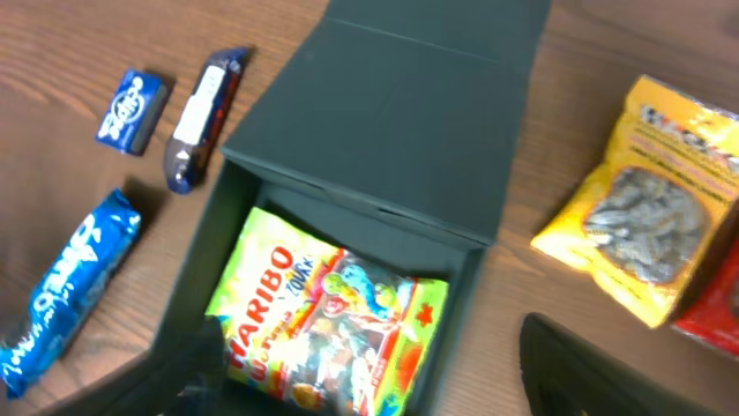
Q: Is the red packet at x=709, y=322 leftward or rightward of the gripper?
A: right
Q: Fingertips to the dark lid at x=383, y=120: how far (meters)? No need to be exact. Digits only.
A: 0.22
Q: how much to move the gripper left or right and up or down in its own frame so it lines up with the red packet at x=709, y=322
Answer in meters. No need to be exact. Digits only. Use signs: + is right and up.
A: [0.25, -0.12]
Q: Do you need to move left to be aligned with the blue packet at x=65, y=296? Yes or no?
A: yes
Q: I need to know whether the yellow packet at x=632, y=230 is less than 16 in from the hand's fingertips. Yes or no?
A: yes
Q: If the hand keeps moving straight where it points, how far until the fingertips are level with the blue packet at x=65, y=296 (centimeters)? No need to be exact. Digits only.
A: 18
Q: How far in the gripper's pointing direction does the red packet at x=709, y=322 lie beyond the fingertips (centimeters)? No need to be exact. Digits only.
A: 14
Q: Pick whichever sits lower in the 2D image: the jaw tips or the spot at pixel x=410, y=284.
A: the jaw tips
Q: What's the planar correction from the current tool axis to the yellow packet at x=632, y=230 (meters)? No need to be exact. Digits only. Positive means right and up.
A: [0.20, -0.06]
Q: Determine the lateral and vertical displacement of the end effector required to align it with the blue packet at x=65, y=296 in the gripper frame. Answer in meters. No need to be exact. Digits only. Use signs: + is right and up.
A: [-0.26, -0.13]
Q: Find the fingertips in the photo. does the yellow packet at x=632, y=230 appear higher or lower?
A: higher
